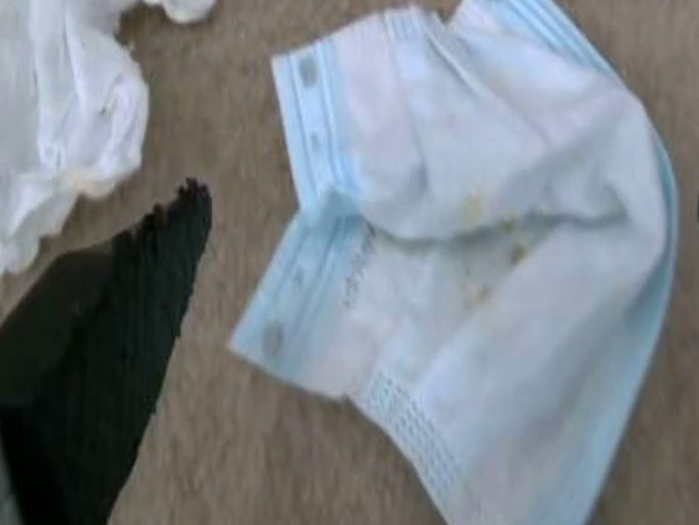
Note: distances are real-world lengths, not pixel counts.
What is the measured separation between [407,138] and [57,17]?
11.0 cm

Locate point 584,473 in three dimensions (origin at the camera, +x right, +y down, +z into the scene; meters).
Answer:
(0.054, 0.036, 0.135)

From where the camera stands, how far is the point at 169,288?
112mm

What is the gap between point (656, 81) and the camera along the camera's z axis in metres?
0.163

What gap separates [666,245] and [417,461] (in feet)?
0.240

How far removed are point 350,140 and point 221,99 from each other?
1.97 inches

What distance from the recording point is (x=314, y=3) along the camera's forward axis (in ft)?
0.640

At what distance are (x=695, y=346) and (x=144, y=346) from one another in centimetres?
12.5

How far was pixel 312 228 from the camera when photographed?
0.527 feet

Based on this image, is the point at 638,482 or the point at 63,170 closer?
the point at 638,482

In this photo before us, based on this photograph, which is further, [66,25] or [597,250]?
[66,25]

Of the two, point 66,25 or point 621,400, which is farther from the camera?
point 66,25

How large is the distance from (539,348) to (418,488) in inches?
1.51

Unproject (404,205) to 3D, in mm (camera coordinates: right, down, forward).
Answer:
(15, -11, 156)

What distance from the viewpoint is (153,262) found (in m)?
0.105

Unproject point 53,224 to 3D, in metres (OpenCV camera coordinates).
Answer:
(-0.082, -0.008, 0.178)

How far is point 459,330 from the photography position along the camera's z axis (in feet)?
0.479

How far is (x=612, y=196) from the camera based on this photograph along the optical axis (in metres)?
0.148

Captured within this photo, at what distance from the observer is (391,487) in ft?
0.483

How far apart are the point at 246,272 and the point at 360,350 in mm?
40

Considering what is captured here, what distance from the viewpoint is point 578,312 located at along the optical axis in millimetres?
143
